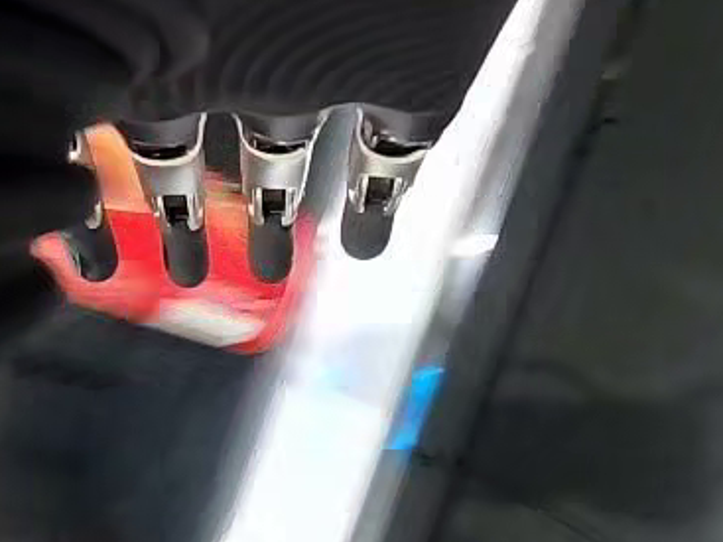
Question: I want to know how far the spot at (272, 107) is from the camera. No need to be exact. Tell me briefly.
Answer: Approximately 9 cm.

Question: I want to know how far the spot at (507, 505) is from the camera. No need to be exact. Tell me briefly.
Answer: Approximately 54 cm.

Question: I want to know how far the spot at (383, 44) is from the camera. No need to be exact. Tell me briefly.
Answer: Approximately 8 cm.

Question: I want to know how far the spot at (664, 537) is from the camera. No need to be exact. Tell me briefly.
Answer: Approximately 44 cm.

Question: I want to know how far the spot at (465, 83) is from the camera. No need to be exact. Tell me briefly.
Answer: Approximately 10 cm.

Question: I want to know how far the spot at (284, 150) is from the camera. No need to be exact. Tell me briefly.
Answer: Approximately 14 cm.

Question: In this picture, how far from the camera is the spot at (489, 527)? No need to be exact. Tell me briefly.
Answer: 54 cm from the camera.

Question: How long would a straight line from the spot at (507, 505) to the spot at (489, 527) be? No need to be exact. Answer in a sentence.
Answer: I get 3 cm.

